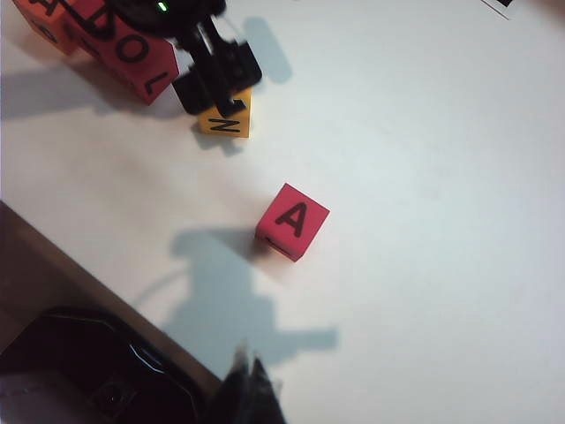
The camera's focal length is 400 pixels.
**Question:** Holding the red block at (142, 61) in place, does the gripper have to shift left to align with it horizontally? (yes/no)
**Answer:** yes

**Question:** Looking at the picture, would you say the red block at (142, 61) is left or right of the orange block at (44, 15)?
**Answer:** right

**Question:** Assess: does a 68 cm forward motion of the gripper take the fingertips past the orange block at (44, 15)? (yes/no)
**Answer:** yes

